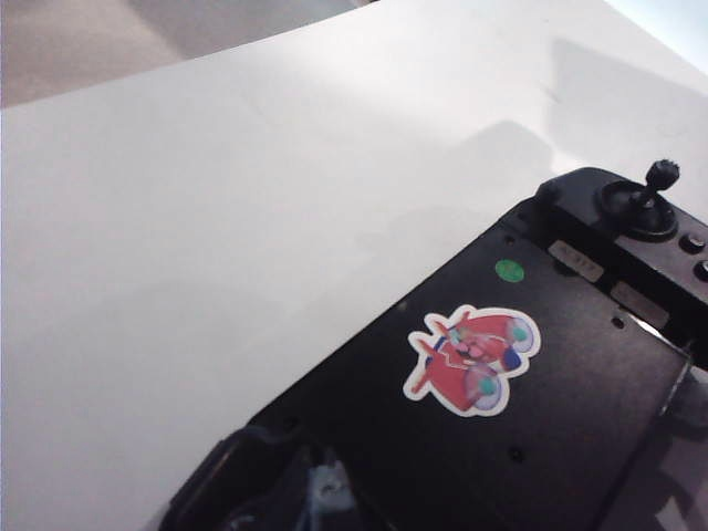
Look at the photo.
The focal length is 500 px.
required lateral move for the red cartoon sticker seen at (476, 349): right
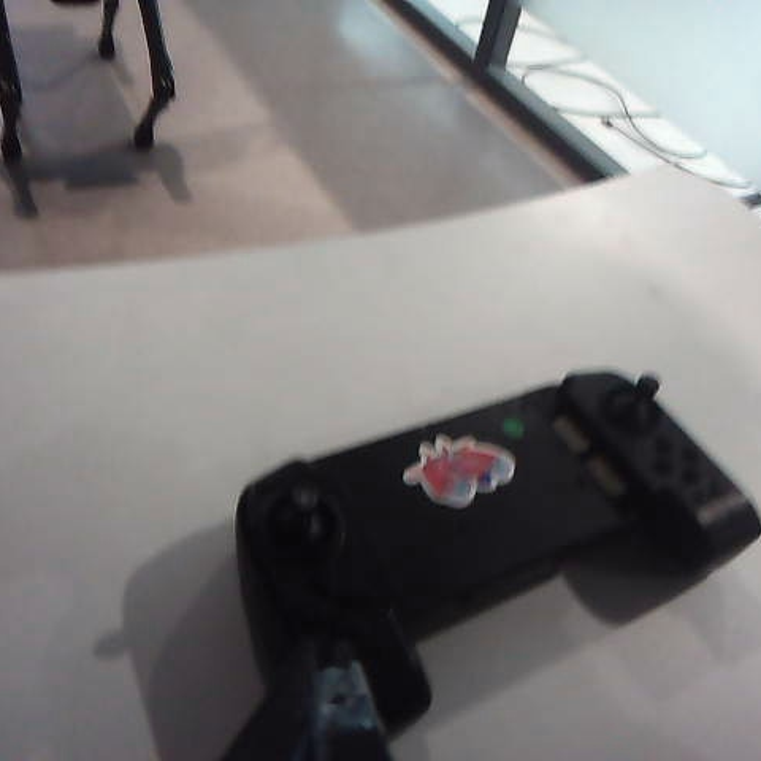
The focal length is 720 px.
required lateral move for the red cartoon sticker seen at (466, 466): right
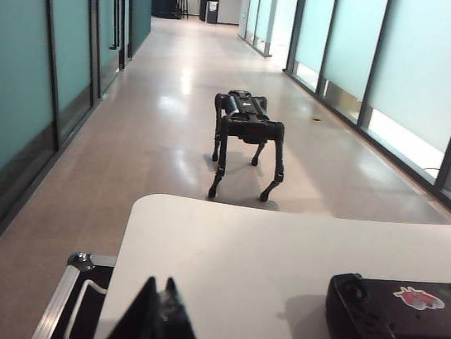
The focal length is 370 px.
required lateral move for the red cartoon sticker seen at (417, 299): right
